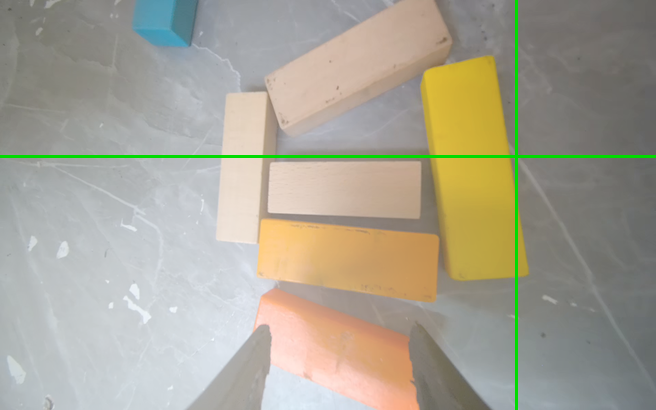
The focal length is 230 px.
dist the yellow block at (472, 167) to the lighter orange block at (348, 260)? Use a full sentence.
The 3D distance between the yellow block at (472, 167) and the lighter orange block at (348, 260) comes to 6.9 centimeters.
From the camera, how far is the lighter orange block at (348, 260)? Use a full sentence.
The lighter orange block at (348, 260) appears at a camera distance of 11.4 centimeters.
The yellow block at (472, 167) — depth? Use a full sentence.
The distance from the camera to the yellow block at (472, 167) is 10.3 centimeters.
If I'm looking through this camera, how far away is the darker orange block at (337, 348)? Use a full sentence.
From the viewpoint of this photo, the darker orange block at (337, 348) is 10.8 centimeters away.
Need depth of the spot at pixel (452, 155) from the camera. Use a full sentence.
Along the camera's viewing axis, the spot at pixel (452, 155) is 10.5 centimeters out.
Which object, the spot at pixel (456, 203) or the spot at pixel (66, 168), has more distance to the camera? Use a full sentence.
Of the spot at pixel (456, 203) and the spot at pixel (66, 168), the more remote from the camera is the spot at pixel (66, 168).
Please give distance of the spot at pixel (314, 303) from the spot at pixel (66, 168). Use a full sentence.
The spot at pixel (66, 168) lies at a distance from the spot at pixel (314, 303) of about 20.1 centimeters.
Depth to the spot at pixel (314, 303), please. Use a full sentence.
The camera sees the spot at pixel (314, 303) at a depth of 12.4 centimeters.
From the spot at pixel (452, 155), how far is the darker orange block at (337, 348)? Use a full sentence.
The darker orange block at (337, 348) lies at a distance from the spot at pixel (452, 155) of about 9.9 centimeters.
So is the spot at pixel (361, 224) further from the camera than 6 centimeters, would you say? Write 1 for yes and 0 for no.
1
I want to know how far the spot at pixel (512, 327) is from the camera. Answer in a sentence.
The camera's distance to the spot at pixel (512, 327) comes out to 11.1 centimeters.
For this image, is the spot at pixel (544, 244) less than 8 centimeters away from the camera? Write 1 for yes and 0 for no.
0
